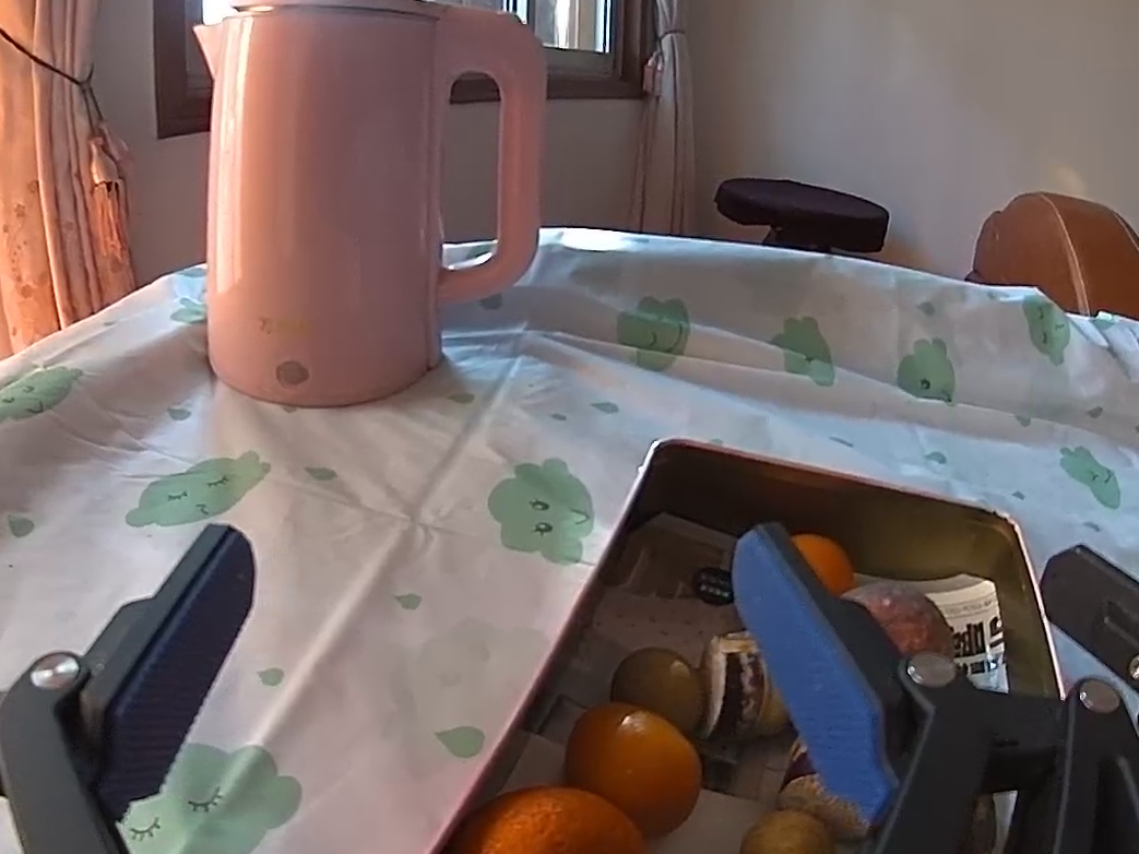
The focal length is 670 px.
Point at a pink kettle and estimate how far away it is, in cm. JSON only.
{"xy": [331, 277], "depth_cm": 33.2}
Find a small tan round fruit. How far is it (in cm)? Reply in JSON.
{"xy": [785, 849], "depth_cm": 11.4}
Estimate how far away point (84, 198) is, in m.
0.74
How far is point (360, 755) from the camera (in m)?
0.16
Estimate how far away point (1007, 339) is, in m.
0.36
